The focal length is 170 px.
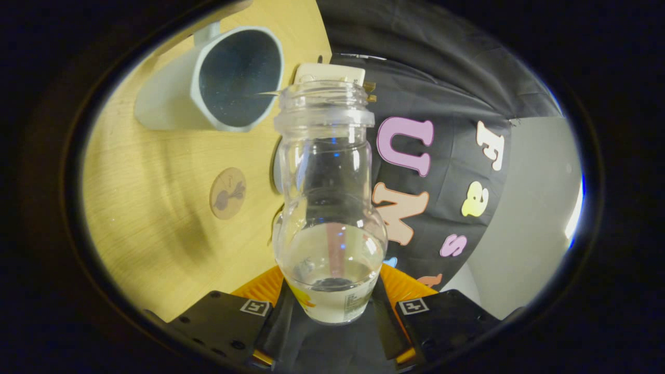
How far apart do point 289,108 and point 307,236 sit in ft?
0.220

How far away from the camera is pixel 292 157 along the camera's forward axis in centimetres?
7.1

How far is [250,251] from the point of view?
1.234 feet

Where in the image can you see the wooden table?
(156, 217)

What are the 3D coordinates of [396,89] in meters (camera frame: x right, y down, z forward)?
(0.316, -0.639, 0.703)

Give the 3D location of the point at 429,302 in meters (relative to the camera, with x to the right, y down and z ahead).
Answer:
(0.049, 0.066, 0.062)

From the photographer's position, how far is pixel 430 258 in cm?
90.9

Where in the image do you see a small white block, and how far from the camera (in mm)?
[329,73], 278 mm

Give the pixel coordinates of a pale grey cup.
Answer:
(228, 78)

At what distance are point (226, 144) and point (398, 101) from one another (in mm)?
846

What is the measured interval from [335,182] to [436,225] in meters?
0.998

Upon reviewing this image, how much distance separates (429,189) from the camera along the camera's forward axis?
2.664 feet

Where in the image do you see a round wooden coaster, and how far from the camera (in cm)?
(227, 192), 25.0 cm

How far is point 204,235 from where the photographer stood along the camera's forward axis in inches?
7.90

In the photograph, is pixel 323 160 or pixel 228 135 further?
pixel 228 135

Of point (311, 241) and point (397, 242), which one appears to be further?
point (397, 242)

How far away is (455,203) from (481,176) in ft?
0.992

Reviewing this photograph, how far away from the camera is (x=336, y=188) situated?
7.5 centimetres

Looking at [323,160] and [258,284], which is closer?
[323,160]

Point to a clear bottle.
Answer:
(328,208)

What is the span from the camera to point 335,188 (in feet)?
0.244

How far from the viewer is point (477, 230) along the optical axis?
2.885 ft
